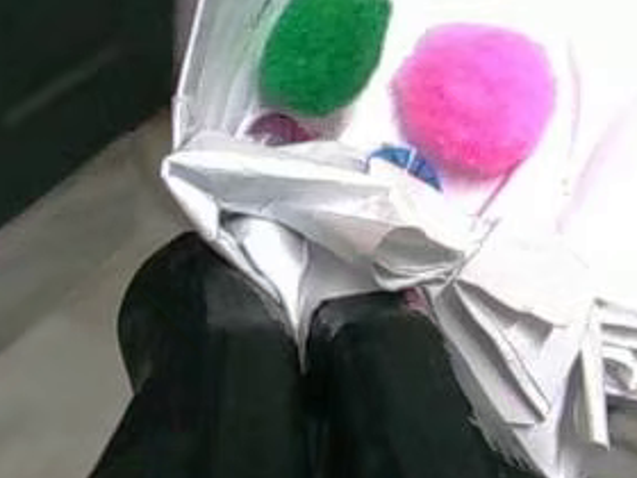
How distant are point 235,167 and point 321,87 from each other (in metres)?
0.02

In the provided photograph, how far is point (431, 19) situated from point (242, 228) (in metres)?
0.05

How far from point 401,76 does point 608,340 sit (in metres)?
0.04

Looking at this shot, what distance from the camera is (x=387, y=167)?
10.2 cm

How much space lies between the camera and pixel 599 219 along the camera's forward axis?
119mm

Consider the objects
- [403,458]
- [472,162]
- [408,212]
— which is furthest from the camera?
[472,162]

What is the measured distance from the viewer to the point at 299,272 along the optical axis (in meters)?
0.09

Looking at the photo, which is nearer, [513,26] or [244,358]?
[244,358]

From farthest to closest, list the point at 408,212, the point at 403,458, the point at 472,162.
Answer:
the point at 472,162, the point at 408,212, the point at 403,458

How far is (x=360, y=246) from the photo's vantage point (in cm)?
9.2

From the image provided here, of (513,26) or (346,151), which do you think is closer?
(346,151)

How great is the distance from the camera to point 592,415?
10.2cm

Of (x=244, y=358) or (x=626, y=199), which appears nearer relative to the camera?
(x=244, y=358)

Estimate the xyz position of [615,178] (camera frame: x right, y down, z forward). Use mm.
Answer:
(37, -8, 122)

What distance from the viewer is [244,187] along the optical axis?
91mm

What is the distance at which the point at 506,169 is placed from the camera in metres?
0.12

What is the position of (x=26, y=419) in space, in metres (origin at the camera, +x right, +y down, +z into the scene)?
(-0.320, 0.198, 0.982)

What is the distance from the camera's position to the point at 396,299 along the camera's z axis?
90mm

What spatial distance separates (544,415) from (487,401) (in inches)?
0.65

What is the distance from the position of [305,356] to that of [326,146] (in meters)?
0.03

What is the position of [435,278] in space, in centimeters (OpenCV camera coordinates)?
(1.2, 0.4, 9.6)

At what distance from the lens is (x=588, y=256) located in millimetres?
115
